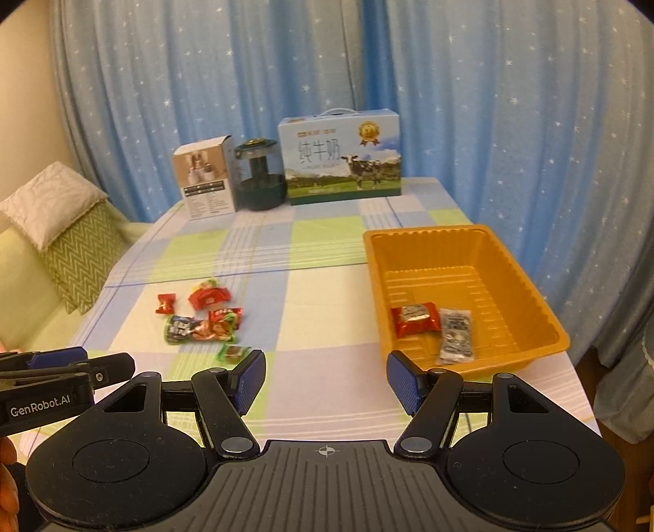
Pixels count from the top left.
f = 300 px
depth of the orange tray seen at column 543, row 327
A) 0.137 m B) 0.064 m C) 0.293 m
C) 0.293 m
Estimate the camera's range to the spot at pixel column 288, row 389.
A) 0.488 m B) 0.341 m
B) 0.341 m
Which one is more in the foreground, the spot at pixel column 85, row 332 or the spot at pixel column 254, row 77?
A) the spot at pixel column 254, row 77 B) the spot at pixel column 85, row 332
B) the spot at pixel column 85, row 332
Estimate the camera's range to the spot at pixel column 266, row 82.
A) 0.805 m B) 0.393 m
A) 0.805 m
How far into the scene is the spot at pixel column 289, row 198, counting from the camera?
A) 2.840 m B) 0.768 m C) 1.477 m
B) 0.768 m
